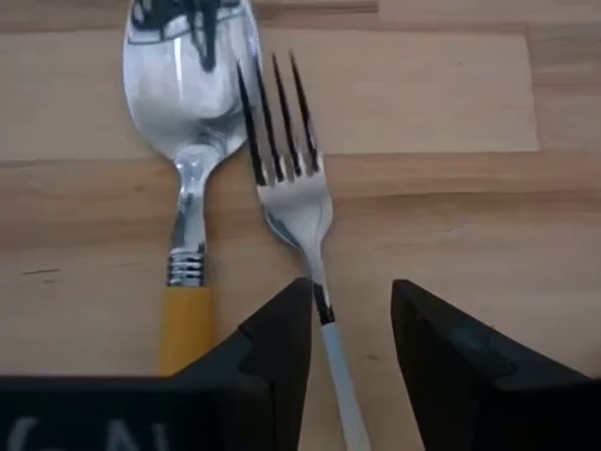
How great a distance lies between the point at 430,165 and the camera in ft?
0.397

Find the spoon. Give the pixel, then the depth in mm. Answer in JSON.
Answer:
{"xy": [187, 113], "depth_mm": 117}

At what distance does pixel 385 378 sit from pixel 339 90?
8.6 centimetres

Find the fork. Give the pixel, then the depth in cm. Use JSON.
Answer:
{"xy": [289, 176], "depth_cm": 11.8}

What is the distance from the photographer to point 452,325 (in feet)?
0.248

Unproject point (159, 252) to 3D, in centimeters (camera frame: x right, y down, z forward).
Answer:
(-4.0, 0.8, 11.8)

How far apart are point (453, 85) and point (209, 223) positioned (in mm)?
86

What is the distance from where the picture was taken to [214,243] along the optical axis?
11.8 cm

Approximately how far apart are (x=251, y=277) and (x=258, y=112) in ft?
0.159

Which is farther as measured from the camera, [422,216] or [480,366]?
[422,216]

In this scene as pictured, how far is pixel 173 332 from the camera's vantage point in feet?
0.354

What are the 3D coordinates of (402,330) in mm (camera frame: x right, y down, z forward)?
(24, 24, 93)

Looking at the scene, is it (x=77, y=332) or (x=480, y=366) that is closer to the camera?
(x=480, y=366)

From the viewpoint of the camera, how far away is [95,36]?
125mm

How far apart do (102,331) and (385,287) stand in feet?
0.266

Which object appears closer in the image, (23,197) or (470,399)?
(470,399)

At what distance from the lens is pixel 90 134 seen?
0.401ft

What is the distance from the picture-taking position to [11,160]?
4.77 inches

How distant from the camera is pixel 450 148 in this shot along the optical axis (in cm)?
12.1
